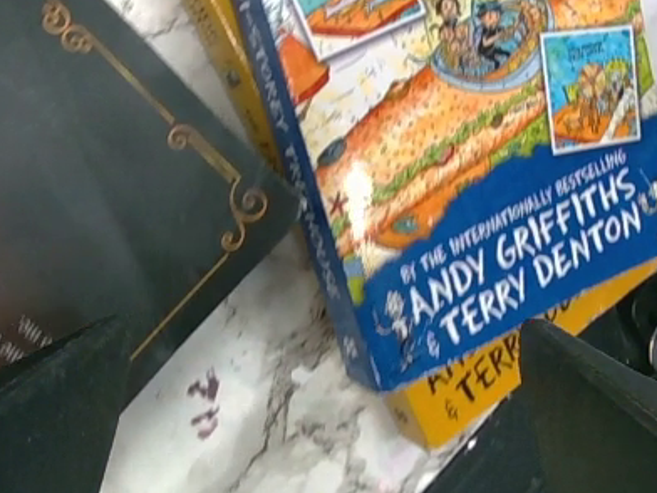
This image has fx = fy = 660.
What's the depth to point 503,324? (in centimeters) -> 20.5 cm
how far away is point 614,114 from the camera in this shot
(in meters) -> 0.217 m
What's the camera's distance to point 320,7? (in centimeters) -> 17.3 cm
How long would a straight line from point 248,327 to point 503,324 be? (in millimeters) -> 82 mm
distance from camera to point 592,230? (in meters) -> 0.218 m
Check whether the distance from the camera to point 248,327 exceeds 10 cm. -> yep
